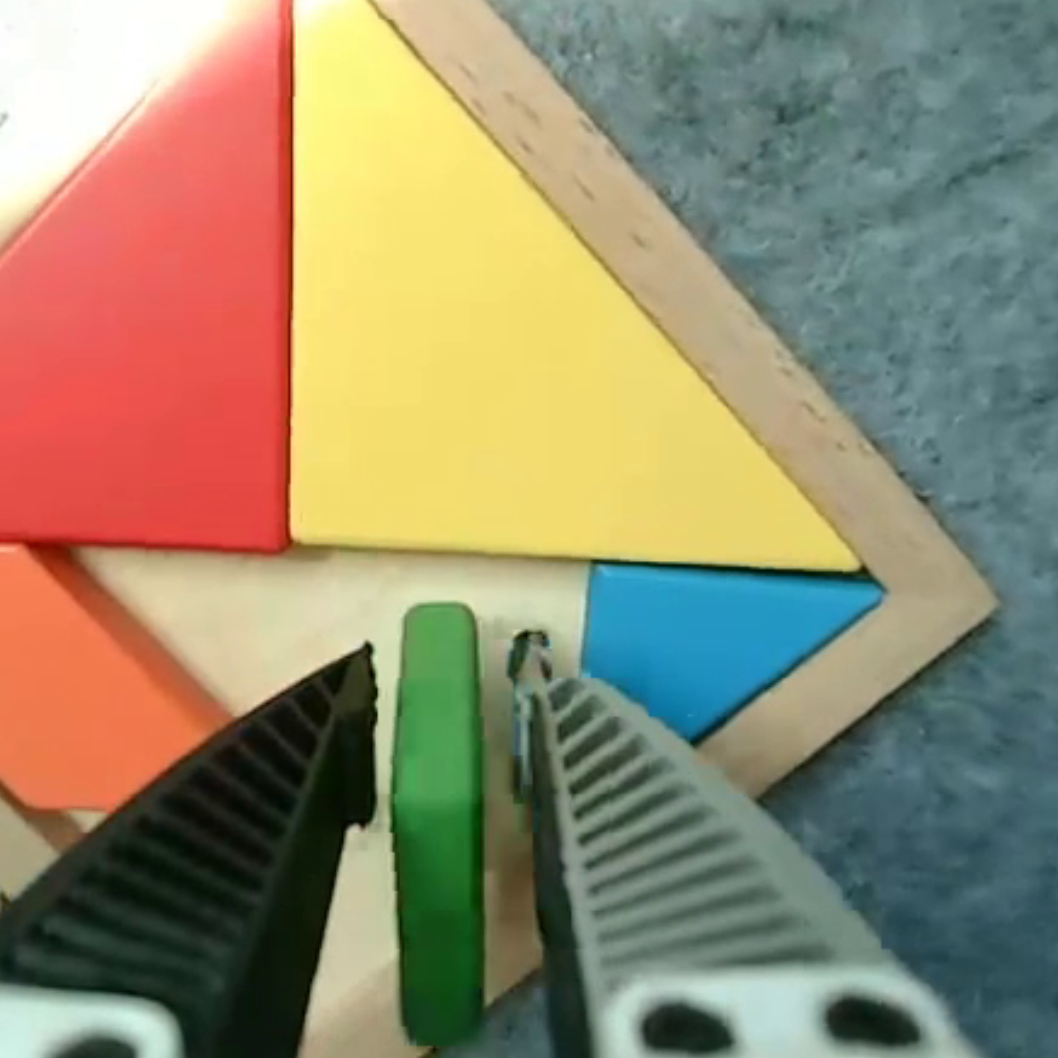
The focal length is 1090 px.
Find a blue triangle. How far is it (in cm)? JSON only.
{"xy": [720, 633], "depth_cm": 13.2}
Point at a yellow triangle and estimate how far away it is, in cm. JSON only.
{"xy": [490, 352], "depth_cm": 12.7}
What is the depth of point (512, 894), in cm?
14.4
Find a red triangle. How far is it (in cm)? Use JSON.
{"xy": [102, 352], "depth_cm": 13.0}
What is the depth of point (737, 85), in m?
0.13
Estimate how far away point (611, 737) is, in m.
0.11
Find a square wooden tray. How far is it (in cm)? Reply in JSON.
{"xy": [913, 596], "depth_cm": 13.0}
